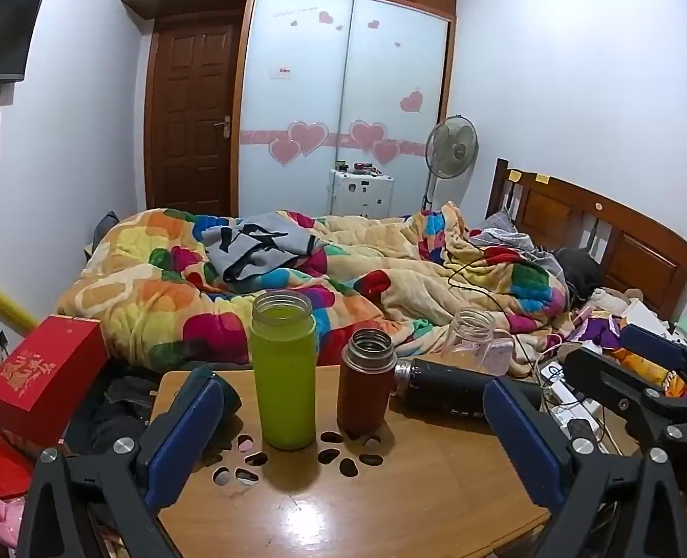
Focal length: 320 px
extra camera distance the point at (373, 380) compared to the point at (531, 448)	0.24m.
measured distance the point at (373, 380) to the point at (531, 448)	0.24m.
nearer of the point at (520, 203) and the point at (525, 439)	The point at (525, 439).
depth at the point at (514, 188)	1.51m.
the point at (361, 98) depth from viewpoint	1.98m.
